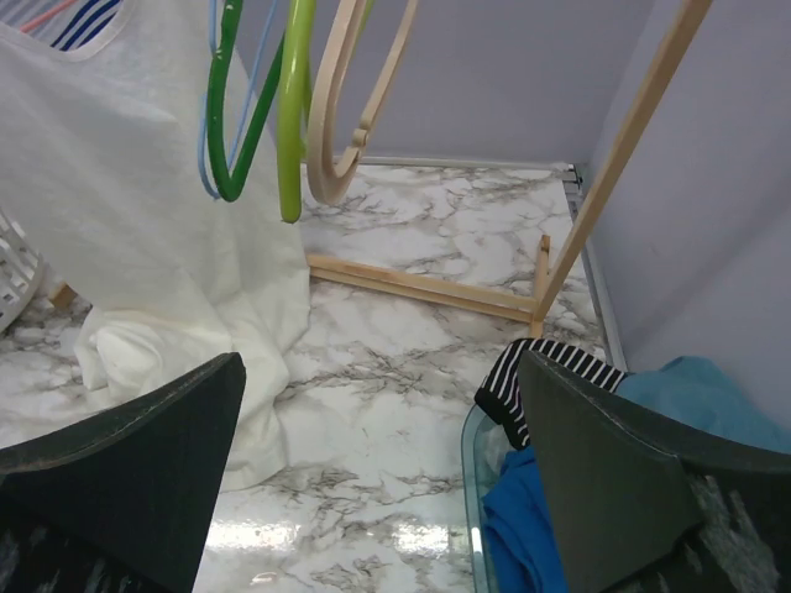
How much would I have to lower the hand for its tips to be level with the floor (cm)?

39.0 centimetres

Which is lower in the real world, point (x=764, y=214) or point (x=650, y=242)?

point (x=650, y=242)

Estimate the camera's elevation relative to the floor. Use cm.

52.3 centimetres

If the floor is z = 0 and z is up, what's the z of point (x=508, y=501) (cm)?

5.6 centimetres

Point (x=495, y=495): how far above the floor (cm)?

5.6 centimetres

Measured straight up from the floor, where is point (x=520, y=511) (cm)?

5.5 centimetres

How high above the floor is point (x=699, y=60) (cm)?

25.2 centimetres

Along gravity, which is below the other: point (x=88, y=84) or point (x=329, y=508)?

point (x=329, y=508)

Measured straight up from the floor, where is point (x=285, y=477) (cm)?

0.0 centimetres

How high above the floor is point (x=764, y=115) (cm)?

27.0 centimetres

